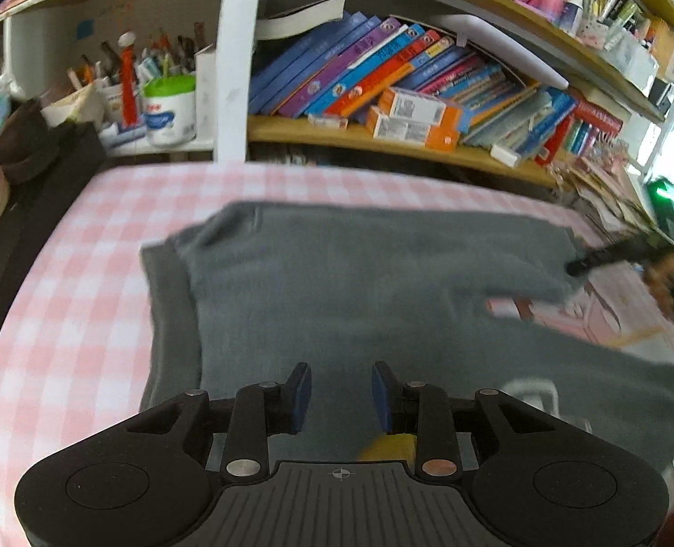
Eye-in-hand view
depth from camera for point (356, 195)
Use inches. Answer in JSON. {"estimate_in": 16.5}
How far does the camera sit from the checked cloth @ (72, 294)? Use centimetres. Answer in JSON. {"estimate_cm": 23.0}
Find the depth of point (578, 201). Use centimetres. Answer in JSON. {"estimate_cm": 57.6}
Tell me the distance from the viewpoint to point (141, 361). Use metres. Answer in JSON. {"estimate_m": 0.205}
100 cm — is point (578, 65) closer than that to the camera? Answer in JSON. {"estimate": true}
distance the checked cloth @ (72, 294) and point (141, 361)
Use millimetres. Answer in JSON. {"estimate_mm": 109}
